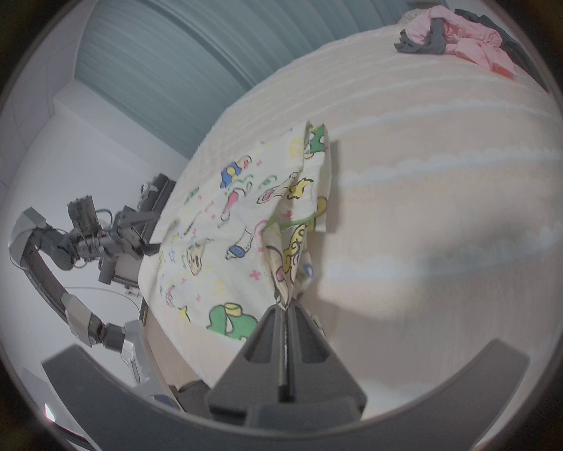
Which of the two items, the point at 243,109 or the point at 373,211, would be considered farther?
the point at 243,109

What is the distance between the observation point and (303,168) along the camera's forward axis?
0.367 feet

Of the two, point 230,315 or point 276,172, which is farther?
point 276,172

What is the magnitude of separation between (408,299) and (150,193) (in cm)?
246.0

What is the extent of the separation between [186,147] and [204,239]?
2412mm

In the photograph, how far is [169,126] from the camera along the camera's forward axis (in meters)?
1.490

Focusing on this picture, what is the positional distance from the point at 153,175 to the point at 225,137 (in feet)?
7.084

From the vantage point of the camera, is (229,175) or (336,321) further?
(229,175)

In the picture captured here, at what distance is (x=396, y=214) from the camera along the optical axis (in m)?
0.087

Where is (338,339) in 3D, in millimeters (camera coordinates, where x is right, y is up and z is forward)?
(34, -68, 74)

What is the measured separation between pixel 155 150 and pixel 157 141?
0.493ft

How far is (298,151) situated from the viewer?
4.75 inches

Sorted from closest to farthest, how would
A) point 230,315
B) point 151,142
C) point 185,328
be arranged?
point 230,315 → point 185,328 → point 151,142

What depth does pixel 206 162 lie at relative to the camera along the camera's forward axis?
0.464 meters

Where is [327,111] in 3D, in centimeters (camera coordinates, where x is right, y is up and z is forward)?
(6.8, 16.7, 18.5)

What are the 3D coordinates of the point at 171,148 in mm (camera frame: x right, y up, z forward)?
(-1658, 1168, 1827)

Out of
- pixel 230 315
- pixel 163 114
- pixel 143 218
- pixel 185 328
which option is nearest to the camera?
pixel 230 315

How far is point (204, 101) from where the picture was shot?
122.4cm

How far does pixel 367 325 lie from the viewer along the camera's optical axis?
0.226ft

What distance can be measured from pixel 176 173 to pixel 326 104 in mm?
2457

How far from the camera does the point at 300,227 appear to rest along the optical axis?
3.69 inches

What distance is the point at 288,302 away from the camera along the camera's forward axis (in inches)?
3.12

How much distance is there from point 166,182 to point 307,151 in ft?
8.055
